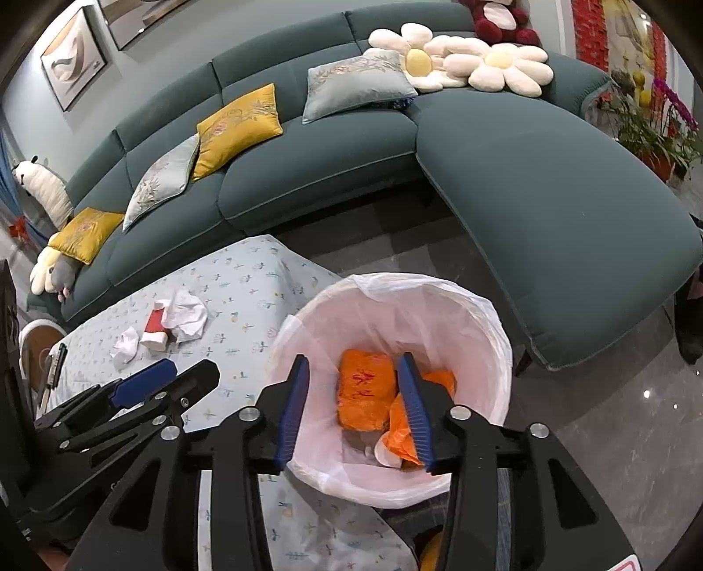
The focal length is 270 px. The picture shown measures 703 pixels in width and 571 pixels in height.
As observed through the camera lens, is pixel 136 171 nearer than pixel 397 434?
No

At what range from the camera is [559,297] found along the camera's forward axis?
34.1 cm

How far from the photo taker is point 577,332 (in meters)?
0.315

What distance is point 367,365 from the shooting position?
394 mm

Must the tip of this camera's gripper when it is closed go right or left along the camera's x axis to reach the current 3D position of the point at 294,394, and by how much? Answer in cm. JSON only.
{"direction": "left", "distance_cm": 2.3}

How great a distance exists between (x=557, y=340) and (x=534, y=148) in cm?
48.1

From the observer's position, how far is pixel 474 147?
550 mm

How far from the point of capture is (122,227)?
2.943ft

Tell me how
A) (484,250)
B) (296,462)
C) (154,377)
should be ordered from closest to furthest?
1. (154,377)
2. (296,462)
3. (484,250)

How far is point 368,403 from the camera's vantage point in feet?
1.239

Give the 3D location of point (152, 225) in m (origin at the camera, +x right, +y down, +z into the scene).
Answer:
(-0.795, -0.277, 0.841)

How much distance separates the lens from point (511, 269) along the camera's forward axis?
42.4 centimetres

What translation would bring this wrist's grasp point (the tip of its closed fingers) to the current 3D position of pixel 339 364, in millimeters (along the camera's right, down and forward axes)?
(-21, 67, 272)

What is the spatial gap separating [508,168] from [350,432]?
0.603m

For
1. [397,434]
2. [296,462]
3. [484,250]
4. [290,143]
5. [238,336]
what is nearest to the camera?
[296,462]

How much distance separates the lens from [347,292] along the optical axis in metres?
0.323

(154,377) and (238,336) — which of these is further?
(238,336)

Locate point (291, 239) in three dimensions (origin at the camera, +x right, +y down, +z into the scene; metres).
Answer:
(-0.264, -0.242, 1.138)

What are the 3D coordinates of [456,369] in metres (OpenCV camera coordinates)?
(0.144, 0.102, 0.350)

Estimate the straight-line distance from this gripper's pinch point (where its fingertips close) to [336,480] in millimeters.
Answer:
147

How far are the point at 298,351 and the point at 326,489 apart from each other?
16.6 centimetres

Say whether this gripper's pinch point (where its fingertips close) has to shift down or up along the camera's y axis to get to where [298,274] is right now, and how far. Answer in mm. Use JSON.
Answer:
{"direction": "up", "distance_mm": 73}

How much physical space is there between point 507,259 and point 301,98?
1.130 metres

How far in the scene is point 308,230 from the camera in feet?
3.750

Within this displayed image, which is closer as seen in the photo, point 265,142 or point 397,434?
point 397,434

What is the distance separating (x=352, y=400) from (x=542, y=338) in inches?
12.49

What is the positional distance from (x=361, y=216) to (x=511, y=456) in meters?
1.115
